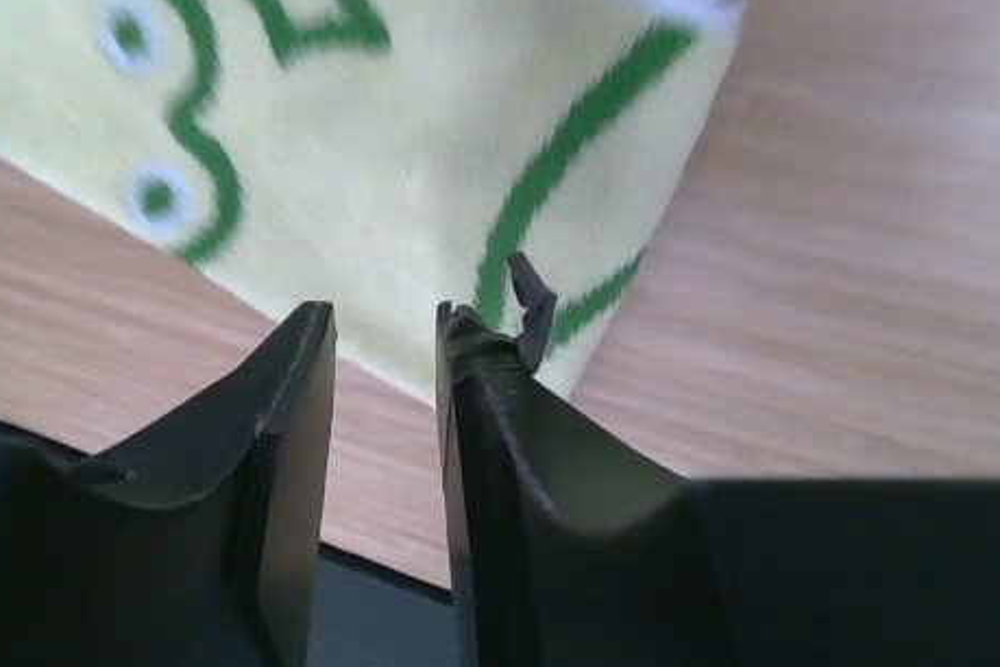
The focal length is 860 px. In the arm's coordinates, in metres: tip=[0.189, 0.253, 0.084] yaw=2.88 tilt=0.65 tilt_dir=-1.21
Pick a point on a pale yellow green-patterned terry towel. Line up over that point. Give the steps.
Pale yellow green-patterned terry towel: at (347, 59)
Where the gripper would land: (492, 215)
Offset right in the image ≈ -0.036 m
Offset up in the image ≈ 0.035 m
Image right, in the arm's axes = (cos(yaw), sin(yaw)) = (cos(2.88), sin(2.88)) = (-0.966, 0.259)
Image up, in the arm's axes = (-sin(yaw), cos(yaw)) = (-0.259, -0.966)
Move = offset right · image right + offset up · image up = -0.036 · (-0.966, 0.259) + 0.035 · (-0.259, -0.966) = (0.026, -0.043) m
Goal = tip + move = (0.189, 0.253) + (0.026, -0.043) = (0.215, 0.210) m
Length of the move = √(0.026² + (-0.043)²) = 0.050 m
Lined up before the move (within 0.02 m)? 0.050 ≥ 0.02, so no
